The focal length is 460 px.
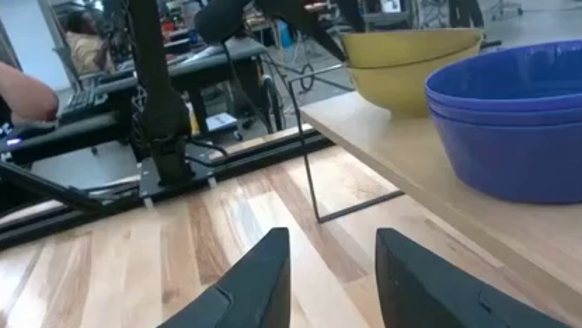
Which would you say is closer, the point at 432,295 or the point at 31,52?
the point at 432,295

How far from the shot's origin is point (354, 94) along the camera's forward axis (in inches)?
20.26

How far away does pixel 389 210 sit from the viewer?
1.857 ft

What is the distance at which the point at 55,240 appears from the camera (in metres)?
0.709

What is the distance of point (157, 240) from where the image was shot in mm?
634

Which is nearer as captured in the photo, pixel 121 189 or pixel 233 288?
pixel 233 288

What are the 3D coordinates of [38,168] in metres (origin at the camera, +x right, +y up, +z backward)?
(-0.703, -0.014, -1.253)

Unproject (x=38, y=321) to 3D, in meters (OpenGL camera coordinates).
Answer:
(-0.284, -0.178, -0.505)

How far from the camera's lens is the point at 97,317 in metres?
0.488

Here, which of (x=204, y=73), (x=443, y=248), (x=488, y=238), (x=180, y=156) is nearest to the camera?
(x=488, y=238)

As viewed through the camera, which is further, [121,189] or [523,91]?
[121,189]

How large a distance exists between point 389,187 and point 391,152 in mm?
302

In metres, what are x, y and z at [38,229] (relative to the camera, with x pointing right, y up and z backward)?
(-0.410, -0.106, -0.730)

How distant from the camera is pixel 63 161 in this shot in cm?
125.6

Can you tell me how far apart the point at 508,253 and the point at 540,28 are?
16.936ft

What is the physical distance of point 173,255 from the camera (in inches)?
22.85

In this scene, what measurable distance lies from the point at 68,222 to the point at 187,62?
64.6 centimetres

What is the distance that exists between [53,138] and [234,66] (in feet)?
1.736

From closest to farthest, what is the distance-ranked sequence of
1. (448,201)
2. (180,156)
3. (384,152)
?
1. (448,201)
2. (384,152)
3. (180,156)

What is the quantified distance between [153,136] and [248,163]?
17.5 cm

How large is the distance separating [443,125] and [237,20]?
0.192m

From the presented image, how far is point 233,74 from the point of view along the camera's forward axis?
1.298 metres

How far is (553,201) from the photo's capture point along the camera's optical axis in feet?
0.721
